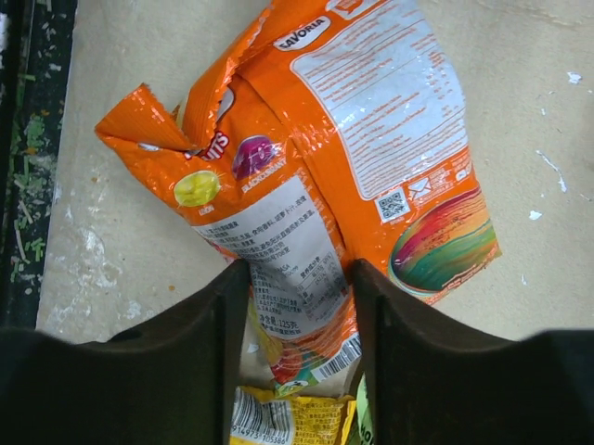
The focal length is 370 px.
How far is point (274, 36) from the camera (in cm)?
12.5
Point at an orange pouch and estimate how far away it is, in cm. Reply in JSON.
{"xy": [314, 155], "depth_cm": 11.9}
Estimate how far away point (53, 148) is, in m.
0.150
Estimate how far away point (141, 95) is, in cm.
10.8
